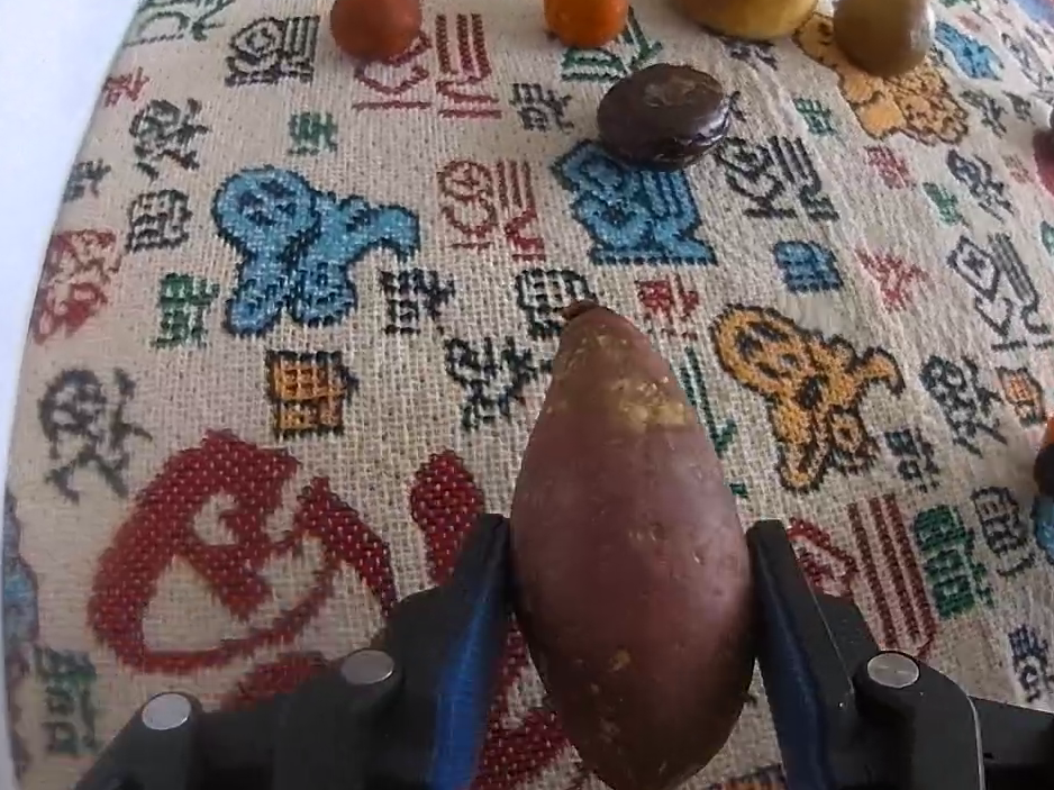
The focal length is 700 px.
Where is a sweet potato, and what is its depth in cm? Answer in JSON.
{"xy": [624, 525], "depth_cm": 9.6}
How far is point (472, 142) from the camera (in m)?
0.204
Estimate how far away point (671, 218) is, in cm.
21.0
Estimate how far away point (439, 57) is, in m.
0.219
